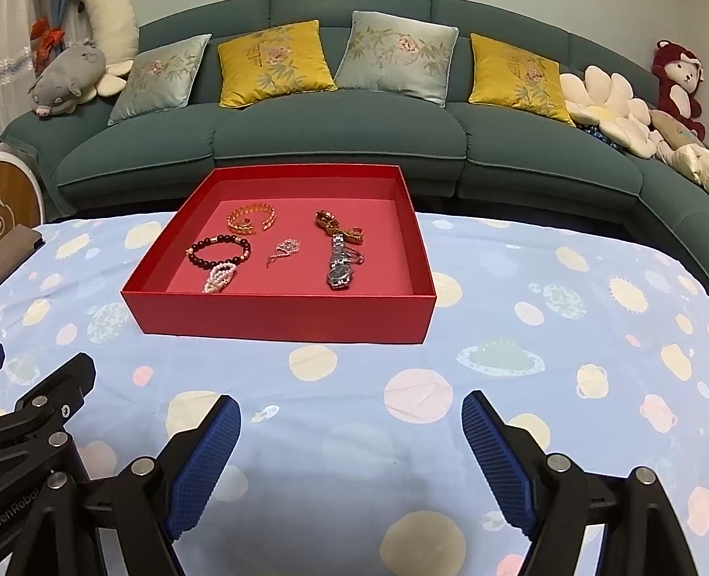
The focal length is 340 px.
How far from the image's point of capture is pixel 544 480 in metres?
0.059

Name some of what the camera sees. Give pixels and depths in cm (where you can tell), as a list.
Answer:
- small pink pendant (284, 248): 33.9 cm
- gold bangle (250, 217)
- silver watch (339, 271): 30.3 cm
- red box (277, 315): 23.1 cm
- dark bead bracelet (217, 251)

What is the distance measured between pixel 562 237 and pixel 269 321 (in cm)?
38.1

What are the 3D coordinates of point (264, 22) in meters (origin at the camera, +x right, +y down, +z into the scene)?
(-0.385, -1.180, 1.105)

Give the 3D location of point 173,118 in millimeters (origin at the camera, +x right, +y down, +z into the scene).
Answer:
(-608, -583, 915)

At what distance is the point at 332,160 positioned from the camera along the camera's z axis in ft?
2.764

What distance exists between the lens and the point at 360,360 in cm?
24.1

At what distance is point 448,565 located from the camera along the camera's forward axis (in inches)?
5.17

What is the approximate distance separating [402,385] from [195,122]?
101.3cm

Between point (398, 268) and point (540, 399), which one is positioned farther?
point (398, 268)

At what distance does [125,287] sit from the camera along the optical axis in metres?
0.222

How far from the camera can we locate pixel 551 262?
34.1cm

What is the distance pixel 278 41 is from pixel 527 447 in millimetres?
1389

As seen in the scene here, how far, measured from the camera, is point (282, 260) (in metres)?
0.328

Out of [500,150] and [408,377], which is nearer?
[408,377]

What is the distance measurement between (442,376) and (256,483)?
0.480ft

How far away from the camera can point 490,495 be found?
16.2 centimetres

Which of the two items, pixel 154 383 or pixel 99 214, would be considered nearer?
pixel 154 383
